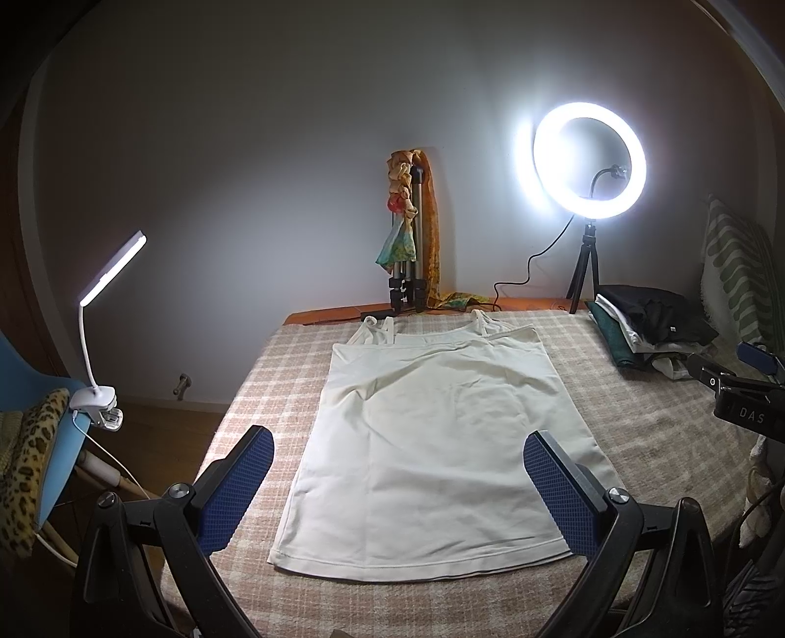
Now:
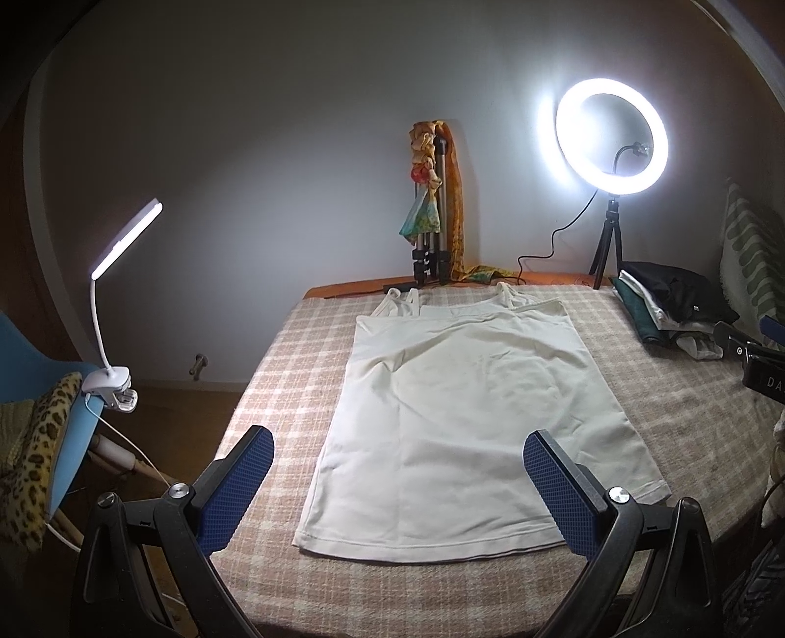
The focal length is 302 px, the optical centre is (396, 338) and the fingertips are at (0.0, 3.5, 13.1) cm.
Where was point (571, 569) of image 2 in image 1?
[535, 590]
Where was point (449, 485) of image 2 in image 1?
[415, 509]
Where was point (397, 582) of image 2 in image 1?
[365, 599]
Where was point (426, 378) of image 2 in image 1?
[397, 406]
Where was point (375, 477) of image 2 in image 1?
[345, 501]
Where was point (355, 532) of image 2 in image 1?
[326, 552]
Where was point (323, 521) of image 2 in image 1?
[296, 541]
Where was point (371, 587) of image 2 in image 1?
[341, 603]
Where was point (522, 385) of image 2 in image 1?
[491, 412]
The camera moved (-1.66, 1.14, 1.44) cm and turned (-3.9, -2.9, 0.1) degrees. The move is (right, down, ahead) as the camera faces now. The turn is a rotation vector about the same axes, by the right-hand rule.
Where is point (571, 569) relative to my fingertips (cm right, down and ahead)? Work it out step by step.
In image 1: (535, 590)
Lens distortion: too large to triangulate
Estimated depth: about 16.1 cm
Right of the camera: about 14.4 cm
Down from the camera: about 18.9 cm
From the fingertips = (right, down, depth) - fingertips = (14.4, 18.9, 16.1) - (0.0, 3.5, 13.1) = (14.4, 15.4, 3.0) cm
Between the fingers? no
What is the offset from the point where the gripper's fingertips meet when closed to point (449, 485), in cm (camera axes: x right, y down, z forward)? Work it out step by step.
In image 1: (415, 509)
Lens distortion: too large to triangulate
Estimated depth: about 24.9 cm
Right of the camera: about 4.8 cm
Down from the camera: about 13.3 cm
From the fingertips = (right, down, depth) - fingertips = (4.8, 13.3, 24.9) - (0.0, 3.5, 13.1) = (4.8, 9.8, 11.8) cm
Between the fingers? no
